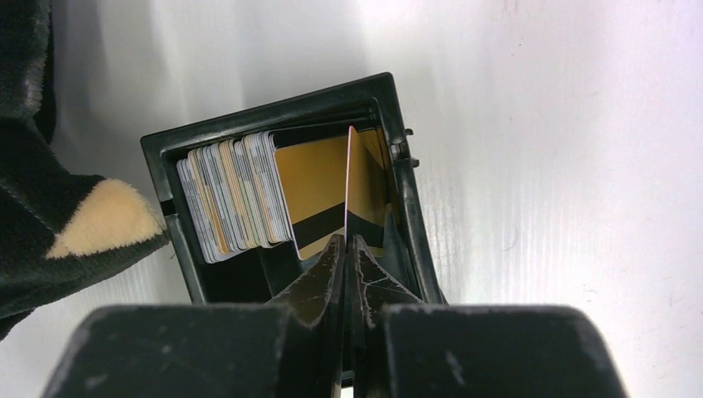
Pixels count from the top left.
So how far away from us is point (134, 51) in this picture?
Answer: 23.5 cm
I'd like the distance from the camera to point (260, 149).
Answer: 16.8 cm
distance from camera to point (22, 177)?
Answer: 15.4 cm
